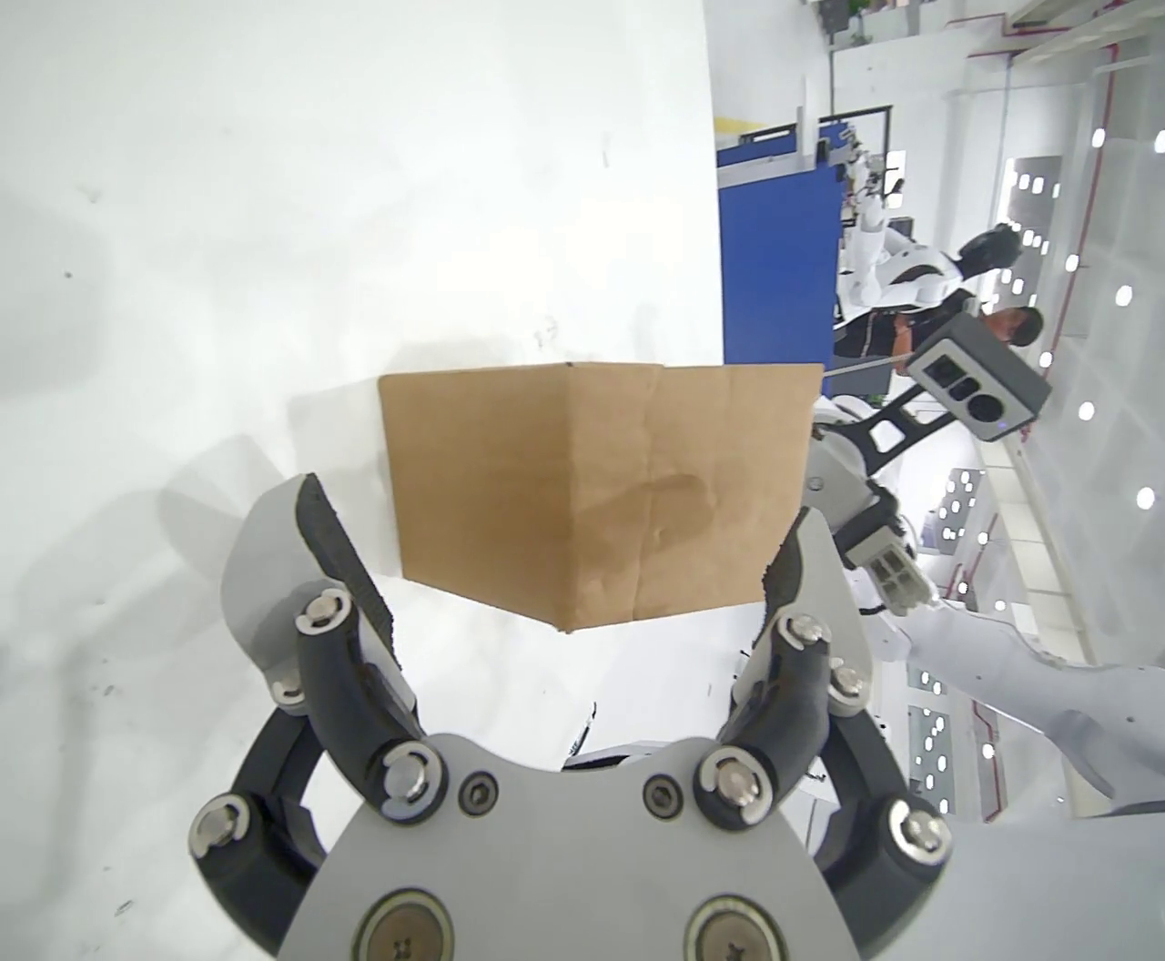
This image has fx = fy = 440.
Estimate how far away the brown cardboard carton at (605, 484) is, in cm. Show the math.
Actual size ≈ 8.1 cm
Edges: (599, 364), (613, 623)
Size in pixels = √((613 − 599)² + (623 − 364)²) = 259 px
Distance = focal length × actual size / size in pixels = 440 × 8.1 / 259 = 13.8 cm
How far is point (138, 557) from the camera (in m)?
0.10
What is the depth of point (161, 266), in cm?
10.0
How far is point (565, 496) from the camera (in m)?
0.13
